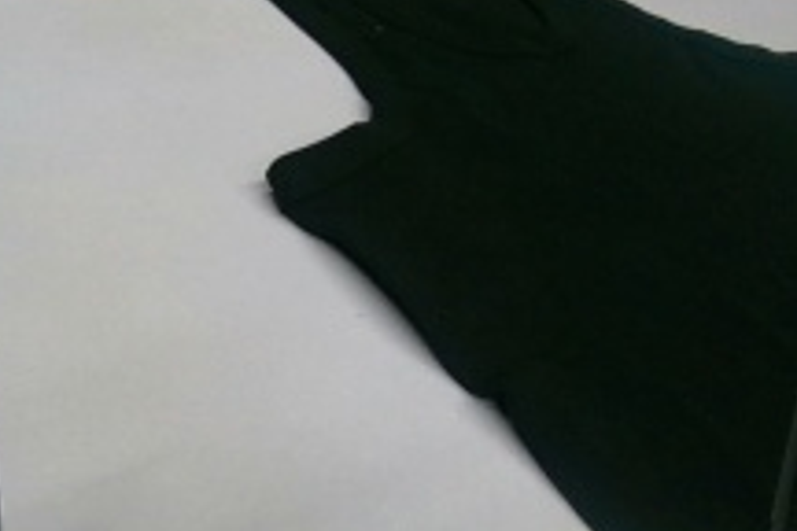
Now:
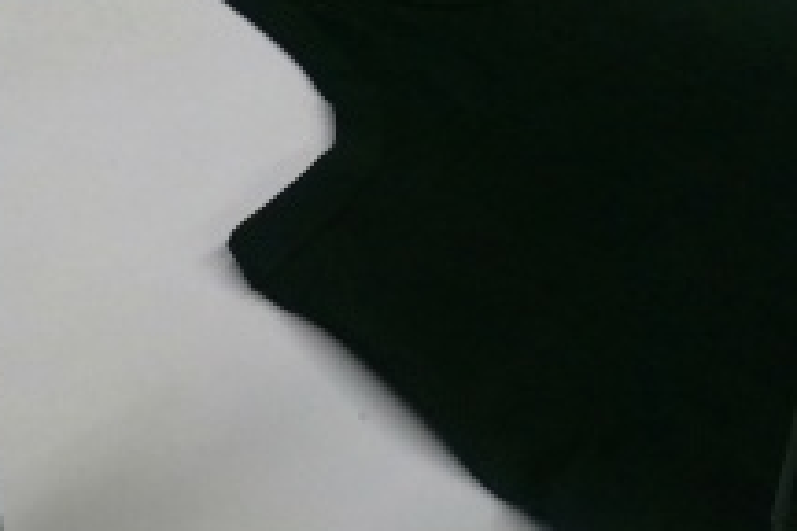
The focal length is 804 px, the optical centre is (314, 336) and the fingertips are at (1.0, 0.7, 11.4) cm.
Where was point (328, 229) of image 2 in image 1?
[351, 176]
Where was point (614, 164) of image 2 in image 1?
[603, 180]
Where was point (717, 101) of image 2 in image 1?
[701, 154]
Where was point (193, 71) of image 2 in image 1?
[256, 59]
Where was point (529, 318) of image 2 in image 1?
[512, 269]
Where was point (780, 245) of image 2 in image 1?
[739, 259]
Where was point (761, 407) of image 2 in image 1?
[705, 366]
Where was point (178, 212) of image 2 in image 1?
[227, 150]
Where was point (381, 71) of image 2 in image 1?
[415, 84]
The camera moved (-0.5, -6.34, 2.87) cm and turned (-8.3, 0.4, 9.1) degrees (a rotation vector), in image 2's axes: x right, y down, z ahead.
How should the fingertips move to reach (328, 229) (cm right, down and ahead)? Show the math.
In image 1: (351, 176)
Lens distortion: small
Corrected for the turn = (351, 176) rotated by (8.3, -0.4, -9.1) degrees = (310, 47)
Shift in y = 47 - 229 = -182 px
Pixels from centre = 47 - 336 = -289 px
Depth = (focal length * move down - pixels from centre * move ahead) / shift = (804 * (-6.34) - (-289) * 2.87) / (-182) = (-5097.36 - (-829.43)) / (-182) = -4267.93 / (-182) = 23.5 cm
Right of the camera = (x - centre x) * depth / focal length = (328 - 314) * 23.5 / 804 = 0.4 cm
Down from the camera = (y - centre y) * depth / focal length = (229 - 336) * 23.5 / 804 = -3.1 cm
From the fingertips = (right, down, depth) - fingertips = (0.4, -3.1, 23.5) - (1.0, 0.7, 11.4) = (-0.6, -3.8, 12.1) cm
Between the fingers? no
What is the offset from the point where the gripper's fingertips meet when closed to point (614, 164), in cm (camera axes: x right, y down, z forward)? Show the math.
In image 1: (603, 180)
Lens distortion: small
Corrected for the turn = (603, 180) rotated by (8.3, -0.4, -9.1) degrees = (570, 10)
Shift in y = 10 - 164 = -154 px
Pixels from centre = 10 - 336 = -326 px
Depth = (focal length * move down - pixels from centre * move ahead) / shift = (804 * (-6.34) - (-326) * 2.87) / (-154) = (-5097.36 - (-935.62)) / (-154) = -4161.74 / (-154) = 27.0 cm
Right of the camera = (x - centre x) * depth / focal length = (614 - 314) * 27.0 / 804 = 10.1 cm
Down from the camera = (y - centre y) * depth / focal length = (164 - 336) * 27.0 / 804 = -5.8 cm
From the fingertips = (right, down, depth) - fingertips = (10.1, -5.8, 27.0) - (1.0, 0.7, 11.4) = (9.1, -6.5, 15.6) cm
Between the fingers? no
